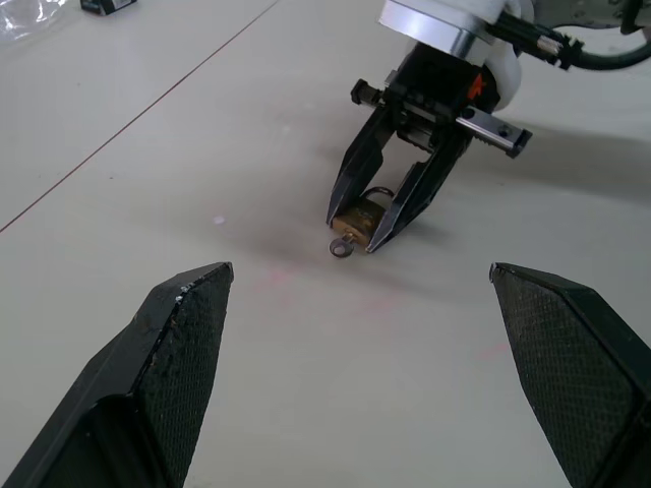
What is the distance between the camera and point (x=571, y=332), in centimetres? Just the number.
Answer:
7.1
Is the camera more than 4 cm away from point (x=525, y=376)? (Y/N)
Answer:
Y
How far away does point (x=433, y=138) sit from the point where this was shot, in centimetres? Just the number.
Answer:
20.4
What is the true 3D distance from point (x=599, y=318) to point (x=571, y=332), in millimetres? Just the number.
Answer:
5
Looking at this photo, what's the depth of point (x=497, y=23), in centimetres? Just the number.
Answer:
16.3
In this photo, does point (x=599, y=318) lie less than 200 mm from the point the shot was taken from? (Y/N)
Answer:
Y
